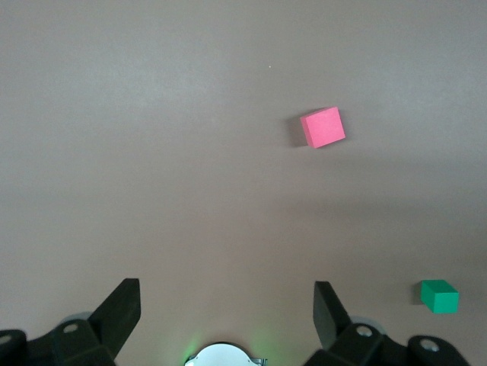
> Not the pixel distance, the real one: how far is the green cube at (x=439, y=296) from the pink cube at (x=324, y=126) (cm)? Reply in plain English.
The direct distance between the green cube at (x=439, y=296) and the pink cube at (x=324, y=126) works out to 43.6 centimetres.
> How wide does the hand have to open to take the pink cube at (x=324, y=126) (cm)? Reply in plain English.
The span of the pink cube at (x=324, y=126) from edge to edge is 6.8 centimetres.
